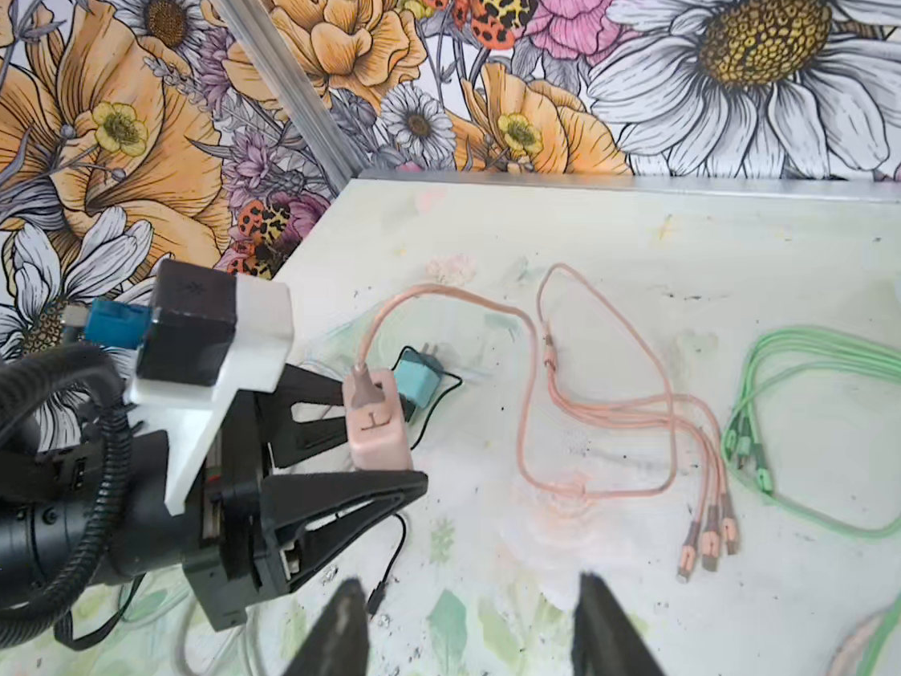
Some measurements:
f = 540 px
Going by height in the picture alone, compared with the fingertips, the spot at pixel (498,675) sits lower.
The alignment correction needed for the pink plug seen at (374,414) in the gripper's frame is 4 cm left and 7 cm down.
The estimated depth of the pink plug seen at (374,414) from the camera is 25 cm.
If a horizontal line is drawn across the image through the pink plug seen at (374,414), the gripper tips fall below it.
